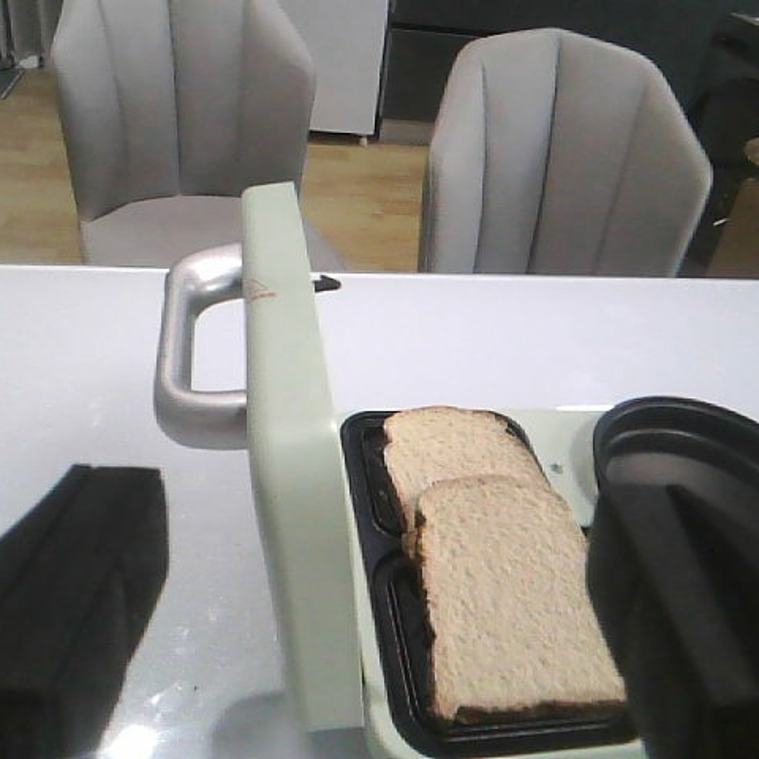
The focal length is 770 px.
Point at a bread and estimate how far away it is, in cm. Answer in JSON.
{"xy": [519, 647], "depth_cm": 39.4}
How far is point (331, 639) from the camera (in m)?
0.295
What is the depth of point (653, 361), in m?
0.783
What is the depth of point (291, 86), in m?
1.515
